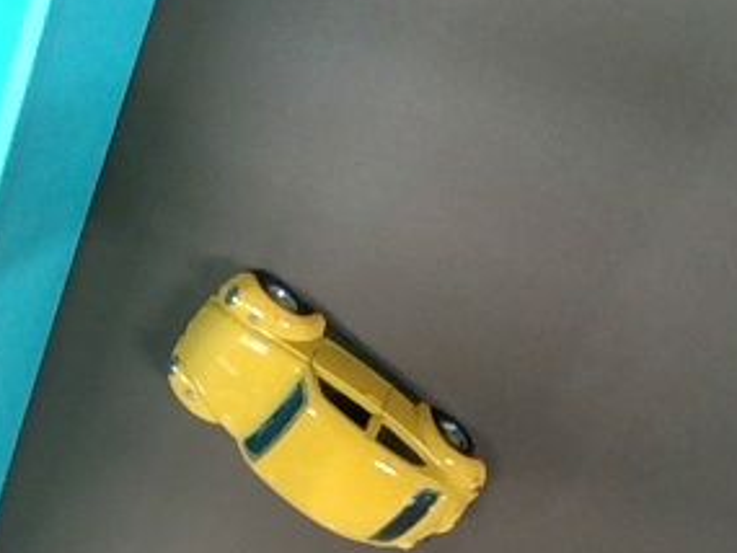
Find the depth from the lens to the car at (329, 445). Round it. around 29 centimeters
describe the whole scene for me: a shiny yellow toy car with a rounded body and dark windows sits on a plain grey-brown surface, toward the bottom of the view. along the left side there's a slanted turquoise edge of something that's mostly out of frame. the rest of the surface is empty.
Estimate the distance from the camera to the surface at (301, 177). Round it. around 30 centimeters
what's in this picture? a yellow toy car on a grey-brown surface, with a turquoise edge along the left side.
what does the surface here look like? it's a plain, smooth-looking grey-brown surface.
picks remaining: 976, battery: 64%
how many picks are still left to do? there are 976 picks remaining.
